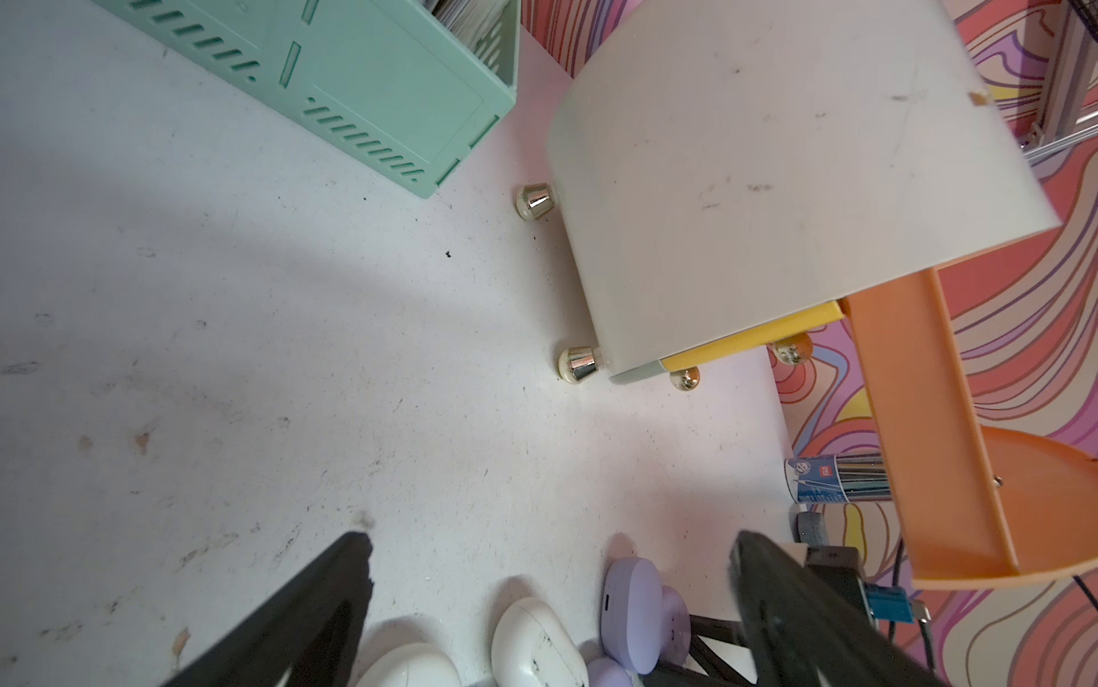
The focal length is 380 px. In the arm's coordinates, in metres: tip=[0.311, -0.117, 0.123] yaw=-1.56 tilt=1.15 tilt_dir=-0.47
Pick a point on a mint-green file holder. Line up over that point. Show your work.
Mint-green file holder: pixel (360, 67)
Going straight down, the gripper lands at: (366, 552)
Error right in the picture ~ -0.064 m
Error up in the picture ~ 0.180 m
Picture right, in the arm's axes = (cos(yaw), sin(yaw)) = (cos(-1.56), sin(-1.56)) = (0.011, -1.000)
Picture up, in the arm's axes = (-sin(yaw), cos(yaw)) = (1.000, 0.011)
Move = error right * picture right + error up * picture up = -0.064 * (0.011, -1.000) + 0.180 * (1.000, 0.011) = (0.179, 0.066) m
Target = tip + move = (0.311, -0.117) + (0.179, 0.066) = (0.490, -0.051) m
Distance to move = sqrt(0.179**2 + 0.066**2) = 0.191 m
Already lined up (within 0.02 m)? 0.191 >= 0.02, so no
